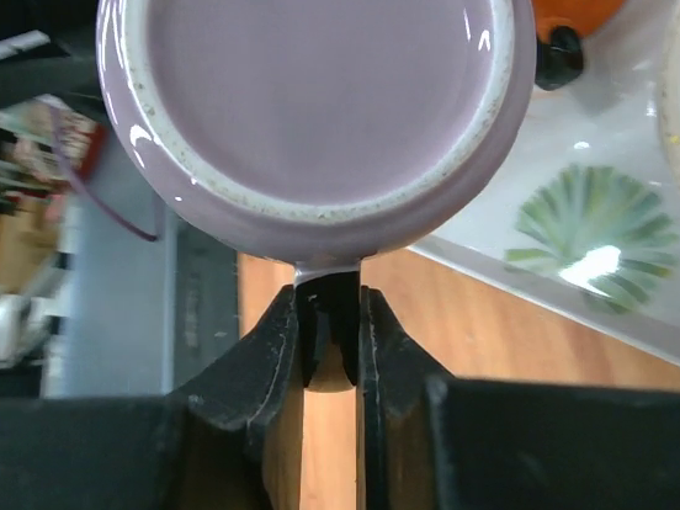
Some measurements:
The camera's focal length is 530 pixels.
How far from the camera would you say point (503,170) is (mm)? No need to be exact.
I'd say 264 mm.
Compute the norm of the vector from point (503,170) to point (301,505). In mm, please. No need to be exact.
My estimate is 237 mm.
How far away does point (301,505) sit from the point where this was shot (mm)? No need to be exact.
The depth is 336 mm.
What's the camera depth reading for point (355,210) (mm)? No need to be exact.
Roughly 106 mm from the viewpoint.
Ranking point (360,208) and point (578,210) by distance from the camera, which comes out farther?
Point (578,210) sits farther back.
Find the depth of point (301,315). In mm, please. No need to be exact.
The camera is 122 mm from point (301,315).
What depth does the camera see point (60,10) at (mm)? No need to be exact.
About 235 mm.
